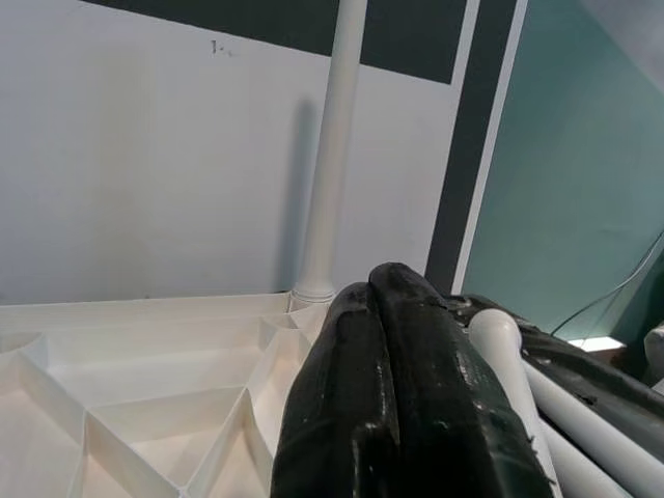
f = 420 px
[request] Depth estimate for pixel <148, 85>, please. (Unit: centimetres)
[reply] Approximately 43.9 cm.
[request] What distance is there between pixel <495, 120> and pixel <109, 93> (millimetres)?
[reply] Approximately 519 mm.
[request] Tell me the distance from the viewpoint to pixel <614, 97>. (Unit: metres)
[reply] Around 0.863 m.
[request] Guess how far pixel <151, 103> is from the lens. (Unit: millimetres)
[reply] Its depth is about 445 mm.
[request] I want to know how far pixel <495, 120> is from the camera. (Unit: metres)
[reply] The depth is 0.625 m.
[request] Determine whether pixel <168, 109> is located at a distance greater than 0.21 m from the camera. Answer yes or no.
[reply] yes
